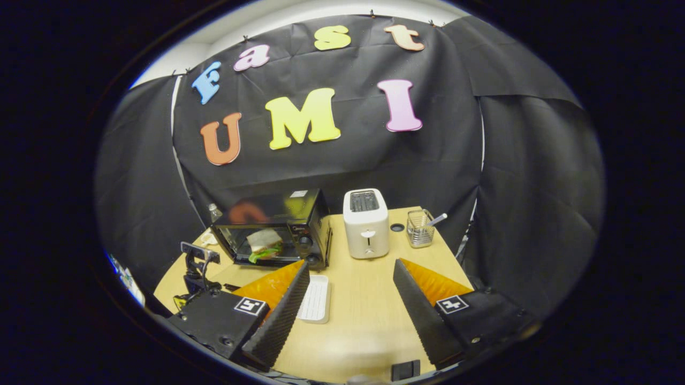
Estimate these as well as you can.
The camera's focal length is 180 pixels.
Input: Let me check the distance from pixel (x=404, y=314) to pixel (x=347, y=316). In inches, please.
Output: I get 4.9 in.
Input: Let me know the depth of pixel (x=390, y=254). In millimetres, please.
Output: Somewhere near 461 mm.
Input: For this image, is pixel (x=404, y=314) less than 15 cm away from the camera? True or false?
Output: false
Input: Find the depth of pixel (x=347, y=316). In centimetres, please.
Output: Looks like 28.6 cm.
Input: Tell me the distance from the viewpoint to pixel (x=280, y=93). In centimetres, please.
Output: About 64.4 cm.
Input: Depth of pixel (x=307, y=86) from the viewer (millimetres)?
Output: About 628 mm from the camera.
